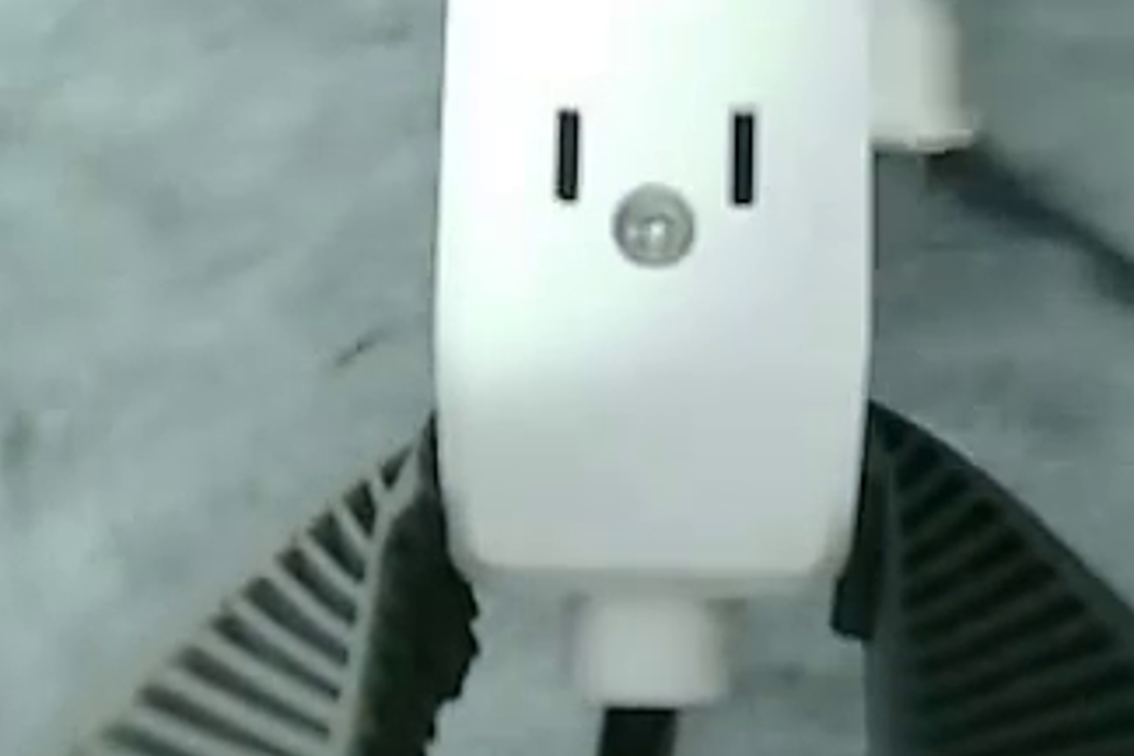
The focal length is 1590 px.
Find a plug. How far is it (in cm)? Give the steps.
Location: (659, 61)
Edge pixels: (435, 294), (869, 294)
Size in the image = 869 − 435 = 434 px
True size ≈ 3.0 cm
Distance = focal length × true size ÷ size in the image = 1590 × 3.0 ÷ 434 = 11.0 cm
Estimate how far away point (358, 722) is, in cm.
9.0
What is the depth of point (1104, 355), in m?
0.178
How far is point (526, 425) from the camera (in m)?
0.109
